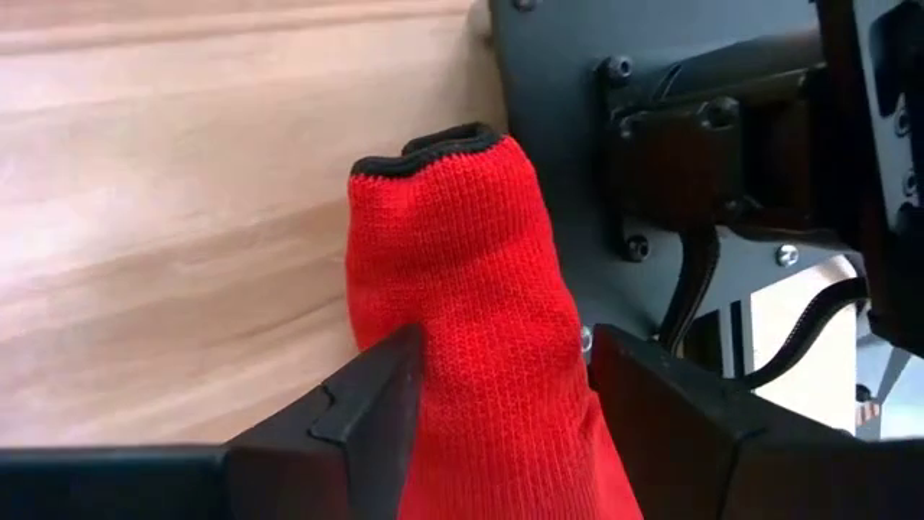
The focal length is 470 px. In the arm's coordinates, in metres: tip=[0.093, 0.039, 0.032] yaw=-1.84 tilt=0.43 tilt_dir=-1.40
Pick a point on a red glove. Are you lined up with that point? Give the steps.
Red glove: at (477, 304)
Spot straight below the gripper: (516, 339)
Offset right in the picture ≈ -0.008 m
Offset up in the picture ≈ 0.008 m
Picture right, in the arm's axes = (cos(yaw), sin(yaw)) = (cos(-1.84), sin(-1.84)) = (-0.266, -0.964)
Picture up, in the arm's axes = (-sin(yaw), cos(yaw)) = (0.964, -0.266)
Move = offset right × picture right + offset up × picture up = -0.008 × (-0.266, -0.964) + 0.008 × (0.964, -0.266) = (0.010, 0.006) m
Goal = tip + move = (0.093, 0.039) + (0.010, 0.006) = (0.103, 0.045) m
Distance to move = √(0.010² + 0.006²) = 0.012 m
Lined up (within 0.02 m)? 0.012 < 0.02, so yes
